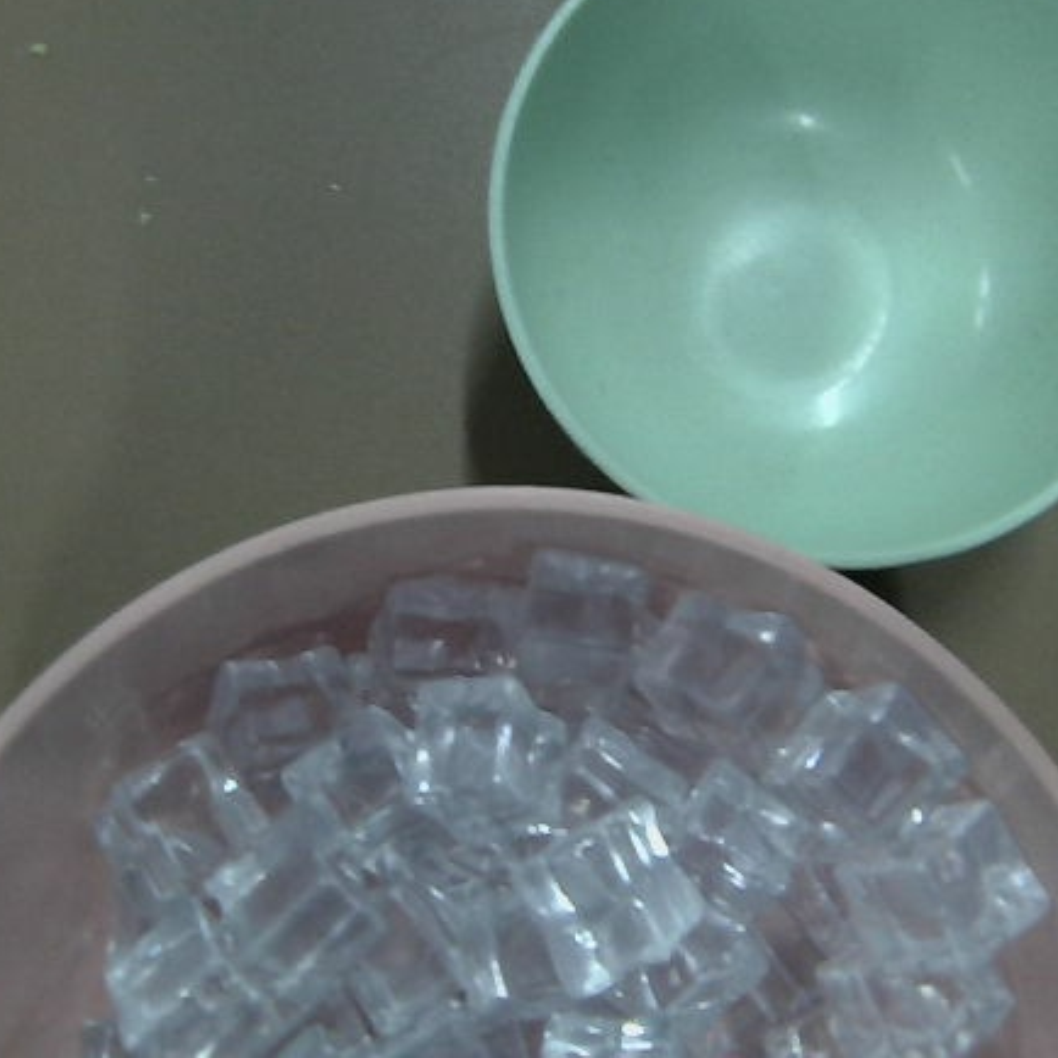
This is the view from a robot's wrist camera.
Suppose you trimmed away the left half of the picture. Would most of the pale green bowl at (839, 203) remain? yes
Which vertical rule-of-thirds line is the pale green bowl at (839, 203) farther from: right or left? left
